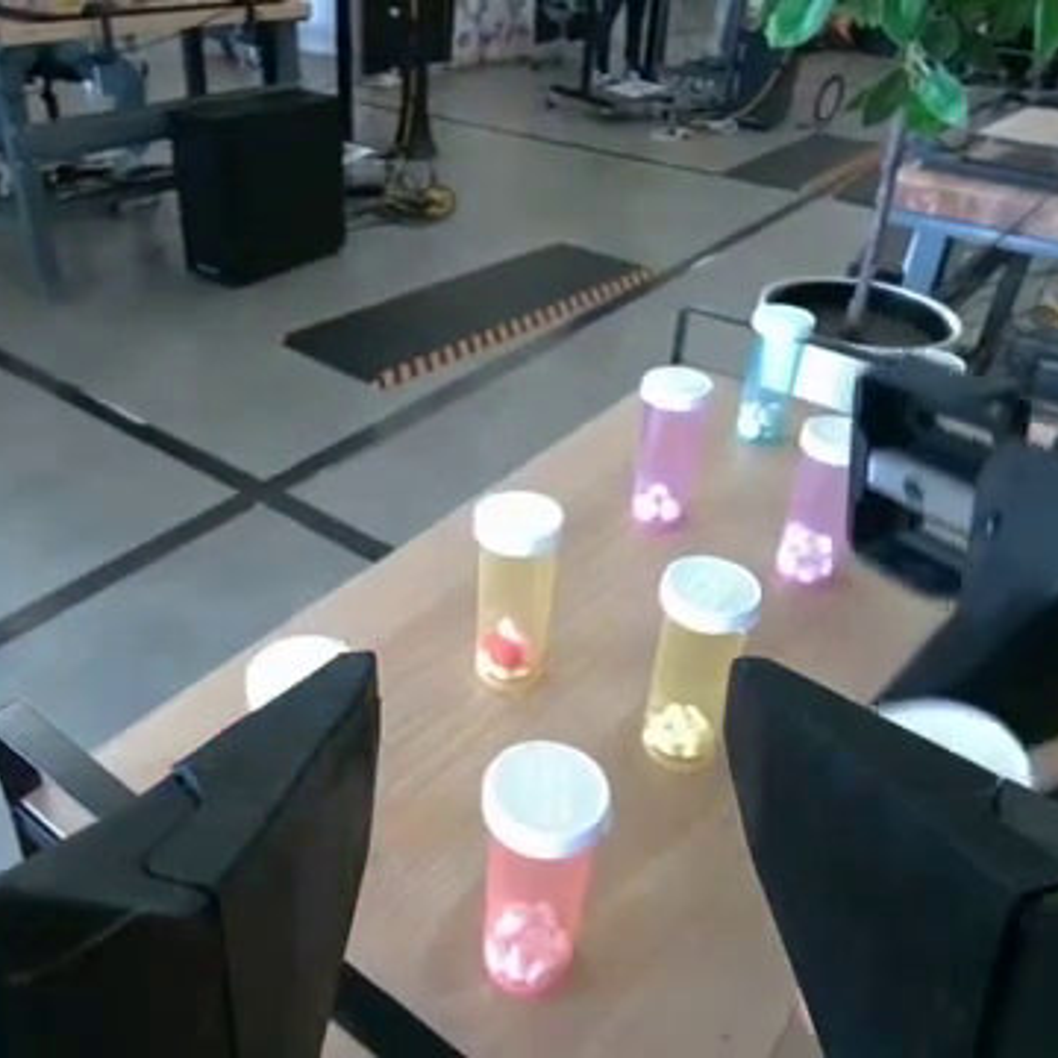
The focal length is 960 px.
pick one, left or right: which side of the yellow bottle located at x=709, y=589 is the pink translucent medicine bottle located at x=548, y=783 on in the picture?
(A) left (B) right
A

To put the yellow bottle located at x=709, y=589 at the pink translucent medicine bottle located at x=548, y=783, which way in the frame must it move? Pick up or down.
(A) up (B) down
B

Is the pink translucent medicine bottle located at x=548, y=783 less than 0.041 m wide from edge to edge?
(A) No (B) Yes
B

